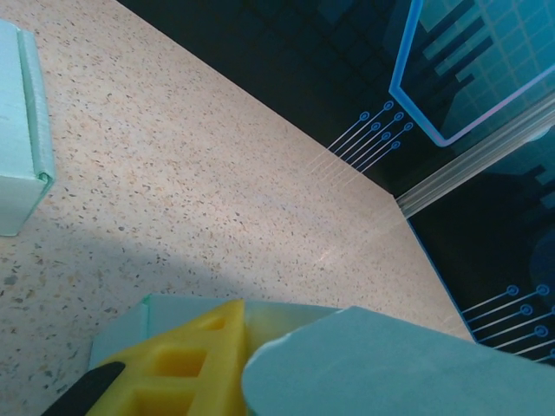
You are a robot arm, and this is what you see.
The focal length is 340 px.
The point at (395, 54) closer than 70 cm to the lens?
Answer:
Yes.
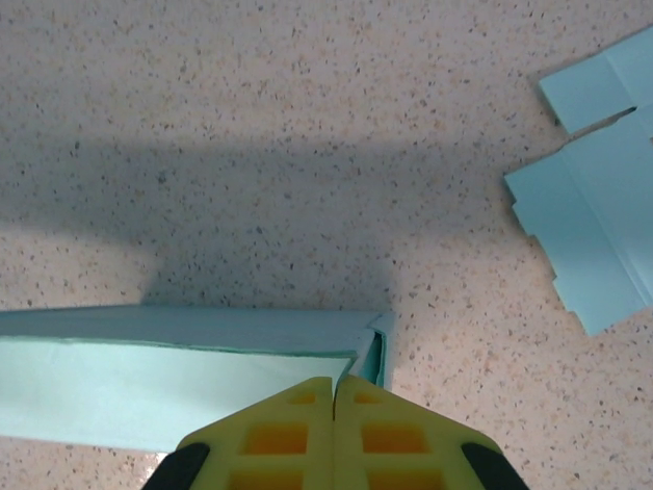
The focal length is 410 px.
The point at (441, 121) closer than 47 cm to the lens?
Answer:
Yes.
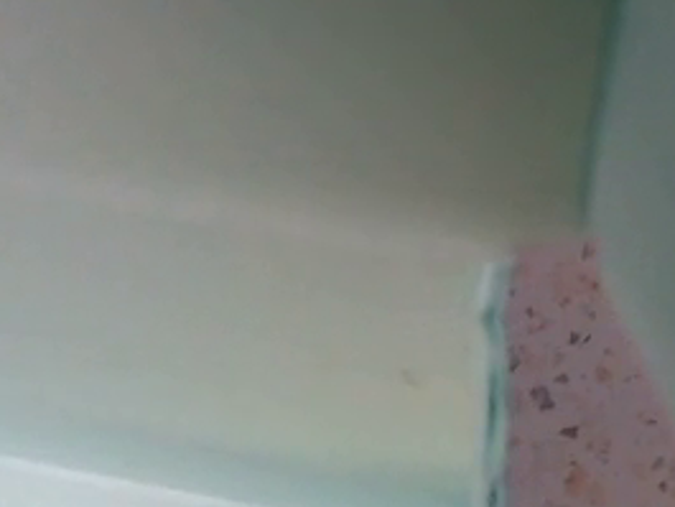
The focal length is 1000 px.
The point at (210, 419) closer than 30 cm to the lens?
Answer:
Yes.
